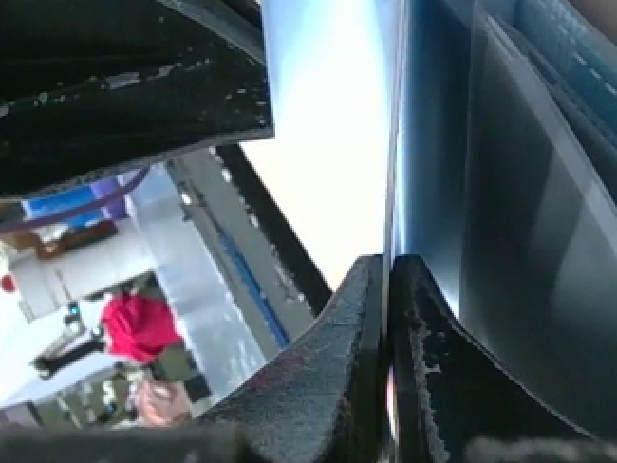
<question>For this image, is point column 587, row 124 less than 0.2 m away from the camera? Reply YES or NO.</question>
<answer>YES</answer>
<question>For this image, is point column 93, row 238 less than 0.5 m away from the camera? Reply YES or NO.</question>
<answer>NO</answer>
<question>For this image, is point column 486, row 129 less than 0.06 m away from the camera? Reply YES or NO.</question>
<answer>NO</answer>
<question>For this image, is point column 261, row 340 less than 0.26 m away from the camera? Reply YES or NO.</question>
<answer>NO</answer>
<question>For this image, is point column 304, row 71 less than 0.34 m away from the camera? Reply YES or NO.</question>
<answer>YES</answer>
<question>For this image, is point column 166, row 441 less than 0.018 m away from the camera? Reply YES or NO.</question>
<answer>NO</answer>
